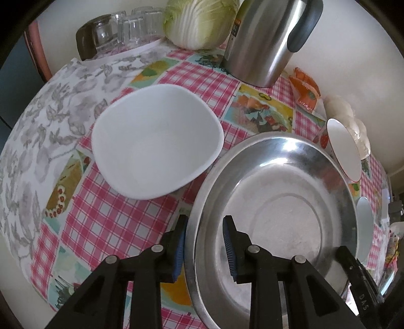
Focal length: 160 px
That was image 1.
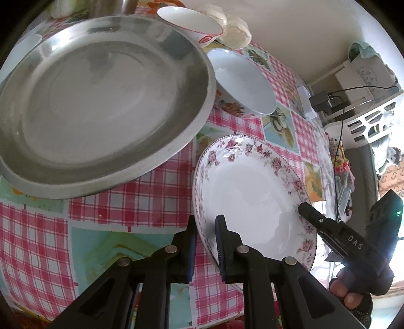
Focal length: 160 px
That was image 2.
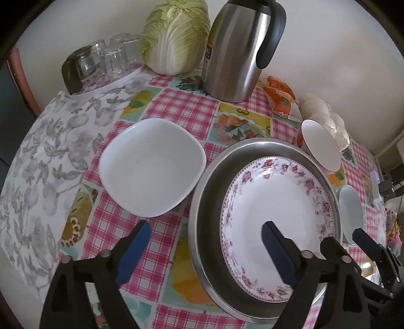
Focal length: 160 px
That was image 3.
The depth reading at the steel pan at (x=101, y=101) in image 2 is ten centimetres.
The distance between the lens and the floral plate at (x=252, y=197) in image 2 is eighteen centimetres.
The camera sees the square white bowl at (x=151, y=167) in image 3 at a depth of twenty-one centimetres.
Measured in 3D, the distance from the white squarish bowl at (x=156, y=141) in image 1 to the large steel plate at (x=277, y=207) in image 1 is sixteen centimetres.
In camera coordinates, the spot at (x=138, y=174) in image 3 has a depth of twenty centimetres.
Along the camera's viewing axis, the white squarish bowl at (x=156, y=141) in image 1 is seventeen centimetres out.
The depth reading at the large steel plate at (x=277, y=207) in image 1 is fifteen centimetres.
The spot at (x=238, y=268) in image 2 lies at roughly seven centimetres from the camera.
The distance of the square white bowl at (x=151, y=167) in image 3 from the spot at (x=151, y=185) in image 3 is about three centimetres.
